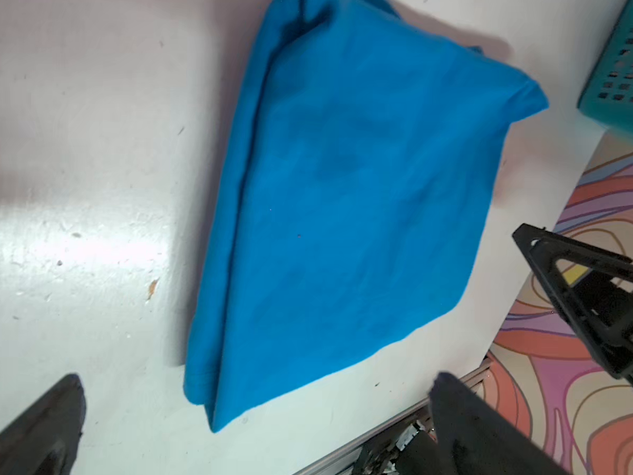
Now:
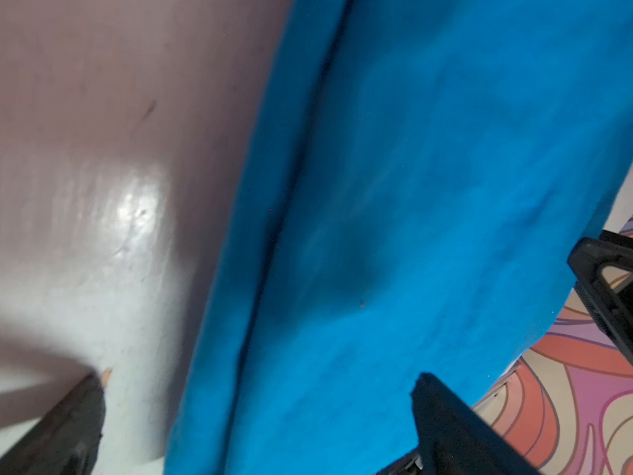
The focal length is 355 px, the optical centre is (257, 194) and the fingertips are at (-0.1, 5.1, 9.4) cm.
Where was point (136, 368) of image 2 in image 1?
[170, 285]
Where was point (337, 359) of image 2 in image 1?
[289, 280]
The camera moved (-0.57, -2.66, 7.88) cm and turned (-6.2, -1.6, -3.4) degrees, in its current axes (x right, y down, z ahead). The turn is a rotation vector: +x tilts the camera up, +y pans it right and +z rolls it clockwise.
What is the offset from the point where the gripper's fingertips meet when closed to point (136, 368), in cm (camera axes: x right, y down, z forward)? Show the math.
In image 1: (170, 285)
Lens distortion: small
Without the rotation = (170, 285) rotated by (6.2, 1.6, 3.4) degrees = (178, 240)
Disparity in y = 240 - 368 = -128 px
Pixels from centre = 240 - 194 = 46 px
Depth = (focal length × move down - pixels from centre × move ahead) / disparity = (355 × (-2.66) - 46 × 7.88) / (-128) = (-944.3 - 362.48) / (-128) = -1306.78 / (-128) = 10.2 cm
Right of the camera ≈ -3.5 cm
Down from the camera ≈ 4.7 cm
From the fingertips = (right, down, depth) - fingertips = (-3.5, 4.7, 10.2) - (-0.1, 5.1, 9.4) = (-3.4, -0.4, 0.8) cm
Is that point where the fingertips would close? maybe
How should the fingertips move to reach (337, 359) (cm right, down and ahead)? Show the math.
In image 1: (289, 280)
Lens distortion: small
Without the rotation = (289, 280) rotated by (6.2, 1.6, 3.4) degrees = (294, 242)
Disparity in y = 242 - 359 = -117 px
Pixels from centre = 242 - 194 = 48 px
Depth = (focal length × move down - pixels from centre × move ahead) / disparity = (355 × (-2.66) - 48 × 7.88) / (-117) = (-944.3 - 378.24) / (-117) = -1322.54 / (-117) = 11.3 cm
Right of the camera ≈ 2.6 cm
Down from the camera ≈ 4.9 cm
From the fingertips = (right, down, depth) - fingertips = (2.6, 4.9, 11.3) - (-0.1, 5.1, 9.4) = (2.7, -0.2, 1.9) cm
Is that point where the fingertips would close? no
